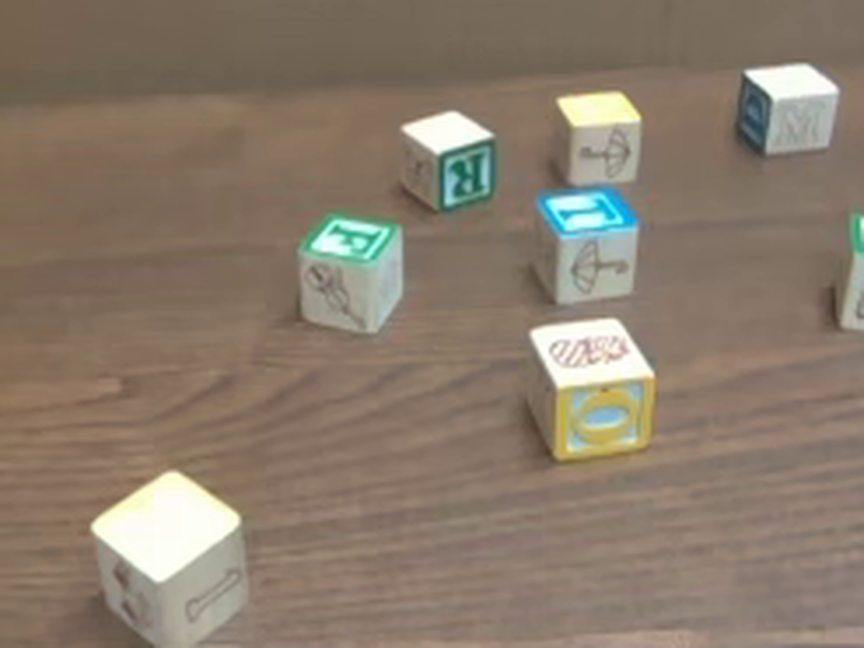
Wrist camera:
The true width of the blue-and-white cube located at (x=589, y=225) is 1.4 inches.
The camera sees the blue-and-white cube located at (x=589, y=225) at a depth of 16.4 inches.
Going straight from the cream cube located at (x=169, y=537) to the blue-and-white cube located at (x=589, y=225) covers 8.0 inches.
